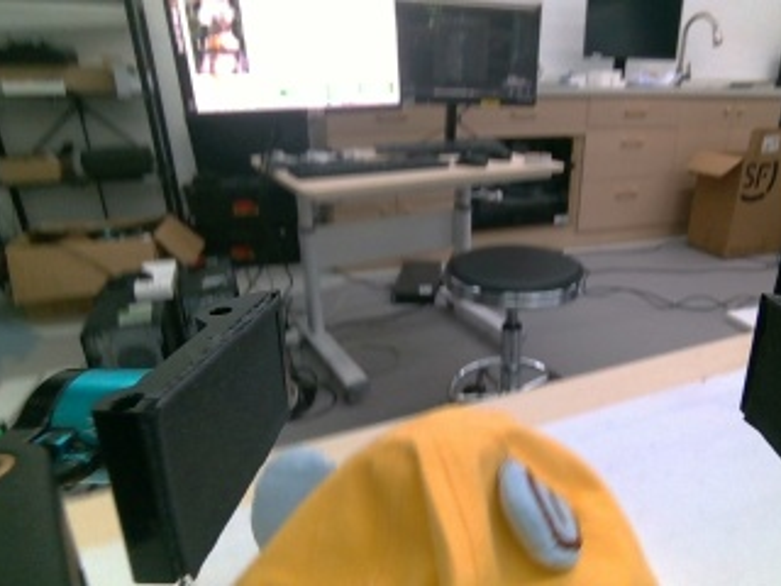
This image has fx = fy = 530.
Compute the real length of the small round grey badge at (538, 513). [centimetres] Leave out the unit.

4.1

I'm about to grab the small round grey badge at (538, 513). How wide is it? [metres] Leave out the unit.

0.021

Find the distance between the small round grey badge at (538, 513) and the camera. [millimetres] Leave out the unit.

188

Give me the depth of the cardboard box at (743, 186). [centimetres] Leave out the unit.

263.6

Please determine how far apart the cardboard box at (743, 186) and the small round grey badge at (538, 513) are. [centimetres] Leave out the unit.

287.0

